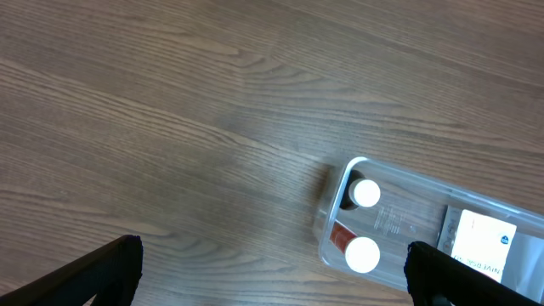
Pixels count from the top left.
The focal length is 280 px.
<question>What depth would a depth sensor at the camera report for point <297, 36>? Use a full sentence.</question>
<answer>From where the picture was taken, point <297, 36> is about 41.8 centimeters away.</answer>
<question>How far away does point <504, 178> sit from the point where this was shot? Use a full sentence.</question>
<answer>Point <504, 178> appears at a camera distance of 43.2 centimeters.</answer>
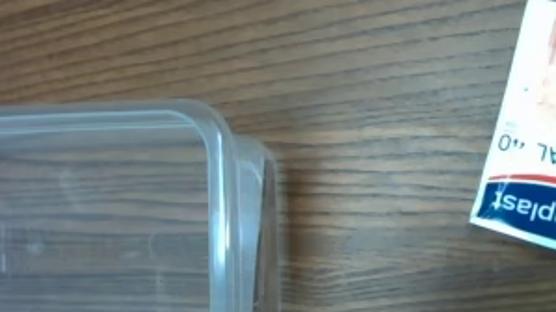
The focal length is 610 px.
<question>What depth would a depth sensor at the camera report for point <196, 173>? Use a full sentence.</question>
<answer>From where the picture was taken, point <196, 173> is about 34.6 centimeters away.</answer>
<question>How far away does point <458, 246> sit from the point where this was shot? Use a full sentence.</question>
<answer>Point <458, 246> appears at a camera distance of 29.9 centimeters.</answer>
